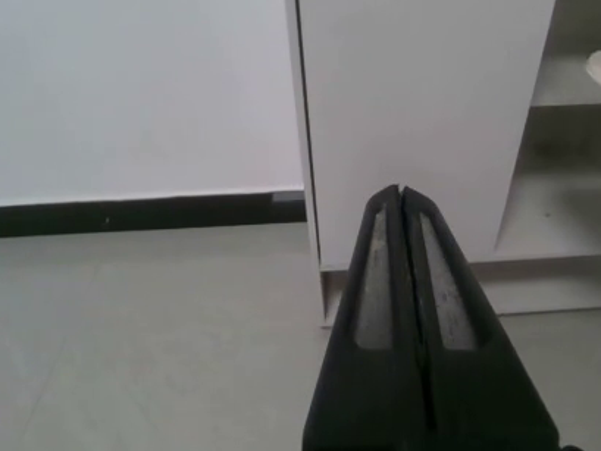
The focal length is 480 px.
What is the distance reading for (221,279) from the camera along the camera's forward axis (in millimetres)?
715

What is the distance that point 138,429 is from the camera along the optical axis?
0.575m

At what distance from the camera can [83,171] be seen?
73.7cm

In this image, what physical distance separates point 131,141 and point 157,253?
0.171 m

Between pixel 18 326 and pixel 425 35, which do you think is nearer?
pixel 425 35

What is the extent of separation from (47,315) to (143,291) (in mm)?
127

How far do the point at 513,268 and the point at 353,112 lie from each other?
39.3cm

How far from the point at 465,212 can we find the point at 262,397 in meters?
0.326

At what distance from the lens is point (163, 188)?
752 millimetres

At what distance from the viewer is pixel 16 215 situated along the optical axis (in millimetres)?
775

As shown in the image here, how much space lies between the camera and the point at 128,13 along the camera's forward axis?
598 millimetres

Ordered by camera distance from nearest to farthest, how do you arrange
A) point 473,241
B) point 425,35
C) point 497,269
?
point 425,35, point 473,241, point 497,269

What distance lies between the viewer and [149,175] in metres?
0.739

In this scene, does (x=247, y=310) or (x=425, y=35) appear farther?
(x=247, y=310)

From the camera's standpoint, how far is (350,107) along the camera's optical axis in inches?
16.62

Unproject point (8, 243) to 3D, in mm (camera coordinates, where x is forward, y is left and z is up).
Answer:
(797, 451, -27)

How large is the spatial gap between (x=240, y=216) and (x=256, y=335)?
0.690ft

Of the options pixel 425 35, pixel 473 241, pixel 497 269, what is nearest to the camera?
pixel 425 35

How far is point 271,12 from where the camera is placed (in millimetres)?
589

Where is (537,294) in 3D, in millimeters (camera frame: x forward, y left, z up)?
(645, -338, -99)

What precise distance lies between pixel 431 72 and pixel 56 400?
0.570 meters

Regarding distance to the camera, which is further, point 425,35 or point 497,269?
point 497,269

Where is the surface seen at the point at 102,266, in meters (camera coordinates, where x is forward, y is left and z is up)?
(0.749, 0.292, -0.061)
